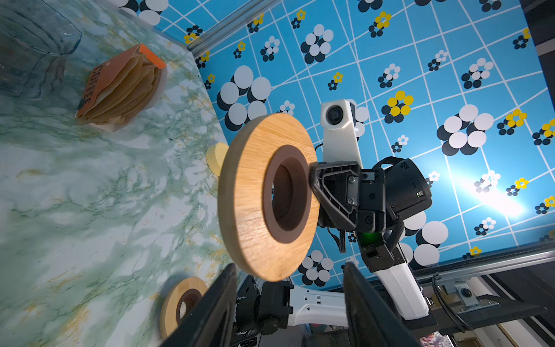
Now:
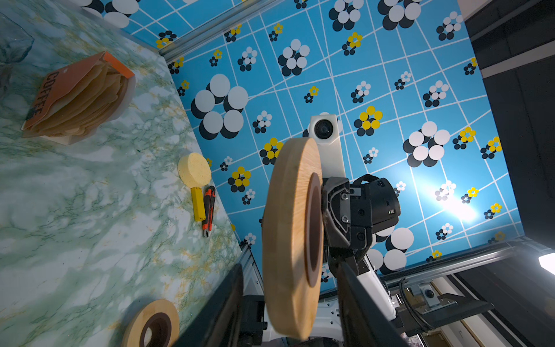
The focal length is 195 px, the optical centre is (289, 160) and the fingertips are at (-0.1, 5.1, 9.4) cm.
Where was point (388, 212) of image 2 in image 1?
[415, 195]
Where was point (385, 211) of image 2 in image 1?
[411, 195]
